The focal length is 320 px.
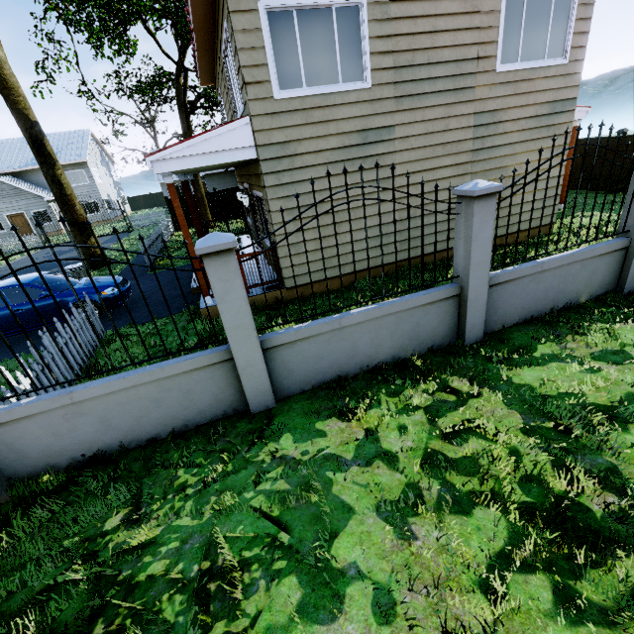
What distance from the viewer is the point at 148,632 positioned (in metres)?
2.40

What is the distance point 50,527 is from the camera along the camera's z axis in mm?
3354

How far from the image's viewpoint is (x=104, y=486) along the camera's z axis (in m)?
3.69

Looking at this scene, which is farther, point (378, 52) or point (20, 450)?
point (378, 52)

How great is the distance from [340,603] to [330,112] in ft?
24.2

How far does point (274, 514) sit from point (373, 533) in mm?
943

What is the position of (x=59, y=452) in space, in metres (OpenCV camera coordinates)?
(-3.14, 1.65, 3.87)

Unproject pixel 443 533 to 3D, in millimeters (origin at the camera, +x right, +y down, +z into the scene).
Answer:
(1060, 1816, 2660)

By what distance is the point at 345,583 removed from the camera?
2.45 m

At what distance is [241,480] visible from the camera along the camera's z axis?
3.44 meters

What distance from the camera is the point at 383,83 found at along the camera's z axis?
6.43m

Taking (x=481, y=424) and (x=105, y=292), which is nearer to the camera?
(x=481, y=424)

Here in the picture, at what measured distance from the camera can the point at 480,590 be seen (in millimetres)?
2291

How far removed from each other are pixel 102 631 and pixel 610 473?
4488 millimetres

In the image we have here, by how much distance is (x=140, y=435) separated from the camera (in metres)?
4.09

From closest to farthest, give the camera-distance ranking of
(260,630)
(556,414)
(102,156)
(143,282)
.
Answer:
(260,630)
(556,414)
(143,282)
(102,156)

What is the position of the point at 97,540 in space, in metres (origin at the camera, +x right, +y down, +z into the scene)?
(-2.16, 2.20, 3.12)

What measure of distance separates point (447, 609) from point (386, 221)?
694cm

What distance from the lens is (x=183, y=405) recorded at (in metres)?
4.11

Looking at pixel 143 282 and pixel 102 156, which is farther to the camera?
pixel 102 156

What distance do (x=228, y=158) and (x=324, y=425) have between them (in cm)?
528

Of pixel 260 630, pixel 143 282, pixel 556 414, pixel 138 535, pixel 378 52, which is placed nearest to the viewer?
pixel 260 630

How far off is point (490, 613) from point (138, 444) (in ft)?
13.3
